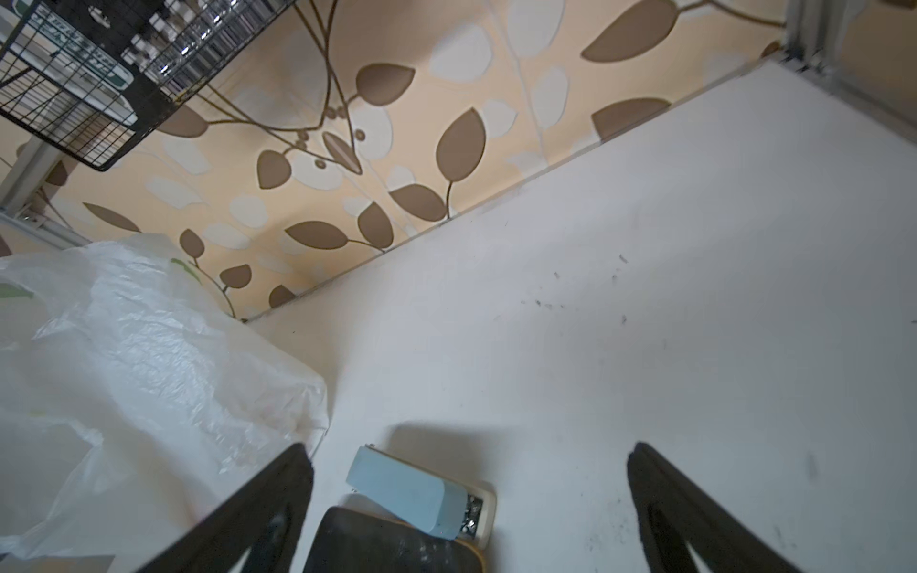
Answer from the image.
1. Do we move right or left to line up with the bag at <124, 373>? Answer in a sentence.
The lateral correction needed for the bag at <124, 373> is to the left.
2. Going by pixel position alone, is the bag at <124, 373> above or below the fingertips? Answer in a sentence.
In the photo, the bag at <124, 373> is above the fingertips.
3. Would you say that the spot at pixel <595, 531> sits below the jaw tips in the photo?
Yes.
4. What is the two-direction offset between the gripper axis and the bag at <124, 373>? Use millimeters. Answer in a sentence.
The sideways and vertical offset from the gripper's axis to the bag at <124, 373> is 358 mm left and 146 mm down.
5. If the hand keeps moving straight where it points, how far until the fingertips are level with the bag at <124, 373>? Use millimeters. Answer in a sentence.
The approach-axis offset between the TCP and the bag at <124, 373> is 201 mm.
